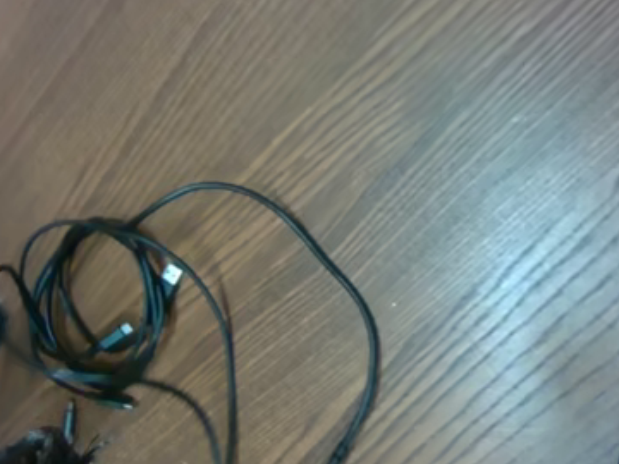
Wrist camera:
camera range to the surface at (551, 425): 277 mm
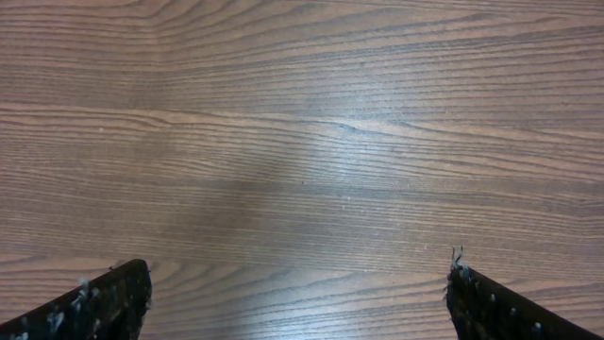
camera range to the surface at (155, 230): 327 mm
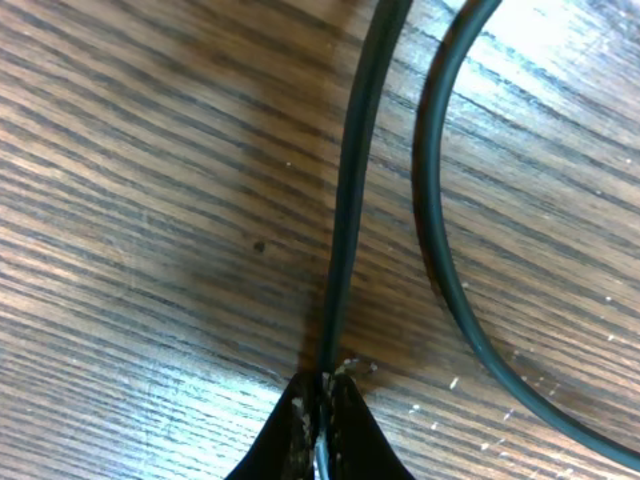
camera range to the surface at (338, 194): 80 mm
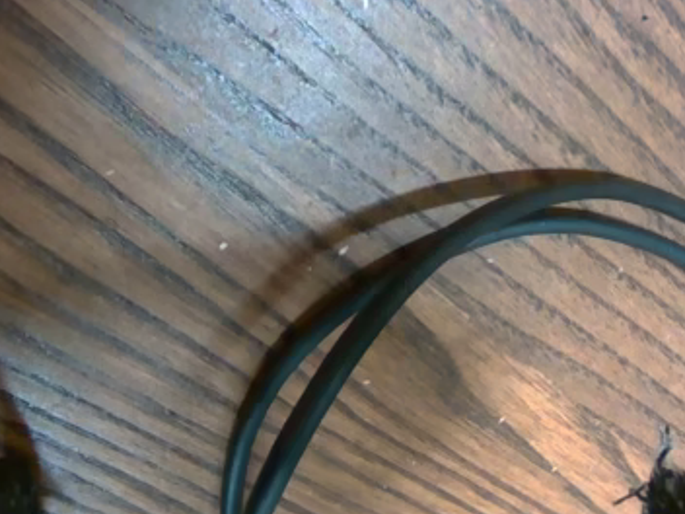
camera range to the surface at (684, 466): 160 mm
